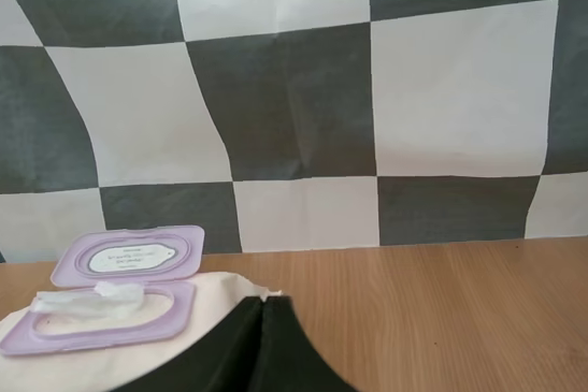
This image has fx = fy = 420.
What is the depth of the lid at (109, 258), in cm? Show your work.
Actual size: about 11.1 cm
Opposite edges: (58, 262), (202, 251)
Size in pixels = sqrt((202 - 58)^2 + (262 - 251)^2) = 144 px
Depth = focal length * actual size / size in pixels = 420 * 11.1 / 144 = 32.4 cm
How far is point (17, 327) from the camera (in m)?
0.257
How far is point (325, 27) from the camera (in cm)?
35.0
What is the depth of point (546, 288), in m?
0.383
